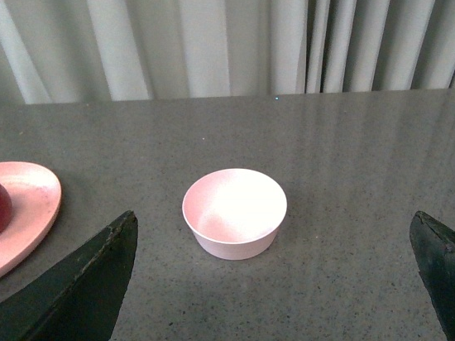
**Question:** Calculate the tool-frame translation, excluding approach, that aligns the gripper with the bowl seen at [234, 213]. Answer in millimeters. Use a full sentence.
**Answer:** The sideways and vertical offset from the gripper's axis to the bowl seen at [234, 213] is 25 mm left and 220 mm down.

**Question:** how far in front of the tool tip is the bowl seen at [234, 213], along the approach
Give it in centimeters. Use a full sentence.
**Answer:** The gripper's remaining advance to be level with the bowl seen at [234, 213] is 25.0 cm.

